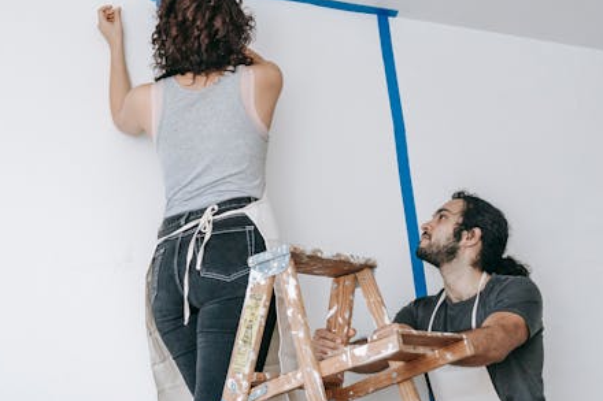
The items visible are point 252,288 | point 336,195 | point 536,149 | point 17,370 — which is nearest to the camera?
point 252,288

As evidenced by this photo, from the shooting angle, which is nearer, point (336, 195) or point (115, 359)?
point (115, 359)

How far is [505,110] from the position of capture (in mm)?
3246

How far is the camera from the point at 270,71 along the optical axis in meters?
2.17

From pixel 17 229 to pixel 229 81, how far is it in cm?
67

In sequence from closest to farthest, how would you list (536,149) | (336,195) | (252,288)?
(252,288), (336,195), (536,149)

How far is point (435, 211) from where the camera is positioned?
292 cm

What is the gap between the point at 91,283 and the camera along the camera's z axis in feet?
7.42

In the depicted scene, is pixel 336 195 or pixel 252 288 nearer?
pixel 252 288

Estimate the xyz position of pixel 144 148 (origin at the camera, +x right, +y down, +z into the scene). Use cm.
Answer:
(-44, -15, 246)

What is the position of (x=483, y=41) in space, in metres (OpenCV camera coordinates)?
(0.66, -0.58, 3.31)

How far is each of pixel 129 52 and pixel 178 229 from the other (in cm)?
77

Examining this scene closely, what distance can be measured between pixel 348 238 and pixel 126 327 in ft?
2.57

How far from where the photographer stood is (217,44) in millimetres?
2176

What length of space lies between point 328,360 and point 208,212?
46cm

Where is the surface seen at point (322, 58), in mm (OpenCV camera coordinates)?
(67, -464, 2916)

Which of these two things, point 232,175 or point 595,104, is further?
point 595,104

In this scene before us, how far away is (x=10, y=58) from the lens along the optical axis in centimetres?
238

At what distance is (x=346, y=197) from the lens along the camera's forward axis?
9.10ft

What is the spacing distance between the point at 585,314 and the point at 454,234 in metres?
0.78

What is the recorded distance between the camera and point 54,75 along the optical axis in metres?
2.42

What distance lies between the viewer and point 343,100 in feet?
9.54

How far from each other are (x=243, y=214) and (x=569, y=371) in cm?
152
